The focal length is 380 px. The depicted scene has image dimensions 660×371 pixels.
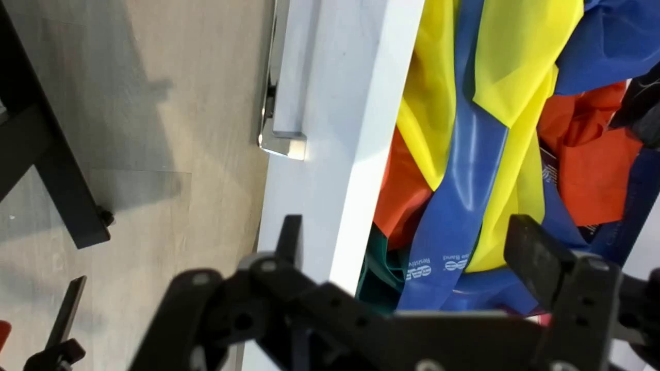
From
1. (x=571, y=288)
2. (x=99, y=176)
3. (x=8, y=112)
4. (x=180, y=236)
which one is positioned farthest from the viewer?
(x=180, y=236)

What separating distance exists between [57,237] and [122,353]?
1.345 feet

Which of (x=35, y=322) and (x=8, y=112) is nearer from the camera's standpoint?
(x=8, y=112)

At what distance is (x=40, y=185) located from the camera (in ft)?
2.798

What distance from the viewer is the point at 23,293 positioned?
0.929 meters

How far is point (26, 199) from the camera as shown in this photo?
0.853m

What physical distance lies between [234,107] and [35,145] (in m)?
0.421

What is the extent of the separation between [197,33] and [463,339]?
36.50 inches

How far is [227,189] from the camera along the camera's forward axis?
1.033 meters

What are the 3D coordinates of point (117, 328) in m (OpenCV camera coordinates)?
(-0.604, 0.399, 1.063)

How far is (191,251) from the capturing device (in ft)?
3.481

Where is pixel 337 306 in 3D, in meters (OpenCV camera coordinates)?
(0.001, 0.029, 0.090)

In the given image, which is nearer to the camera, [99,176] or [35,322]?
[99,176]

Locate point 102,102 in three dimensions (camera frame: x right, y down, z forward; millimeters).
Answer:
(-512, -186, 840)

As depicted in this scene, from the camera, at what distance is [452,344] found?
8.6cm

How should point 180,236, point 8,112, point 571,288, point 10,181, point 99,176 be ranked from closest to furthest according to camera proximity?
point 571,288 < point 10,181 < point 8,112 < point 99,176 < point 180,236

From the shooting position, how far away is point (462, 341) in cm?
8.7

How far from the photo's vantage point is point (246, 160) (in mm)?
1024

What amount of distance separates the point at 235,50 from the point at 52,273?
2.340 feet

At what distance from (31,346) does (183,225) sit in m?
0.493

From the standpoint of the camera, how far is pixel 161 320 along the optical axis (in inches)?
3.58

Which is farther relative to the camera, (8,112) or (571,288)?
(8,112)

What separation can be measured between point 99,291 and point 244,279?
43.06 inches
